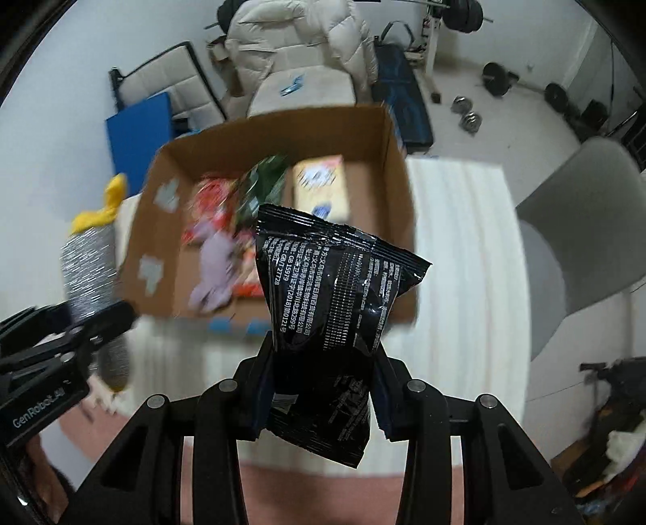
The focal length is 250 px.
Is it the spot at pixel (228,319) or the spot at pixel (315,274) that's closer to the camera?
the spot at pixel (315,274)

Compared with the spot at pixel (452,116), is the spot at pixel (332,384) closer to the camera? (yes/no)
yes

How far from the spot at pixel (502,396) is the spot at pixel (228,319), in m?
about 0.401 m

The spot at pixel (502,396) and the spot at pixel (305,81): which one is nearer to the camera?
the spot at pixel (502,396)

From the spot at pixel (343,304), how far is the spot at pixel (315,274), in m?
about 0.015 m

Estimate depth: the spot at pixel (343,304). I need it in m.
about 0.091 m

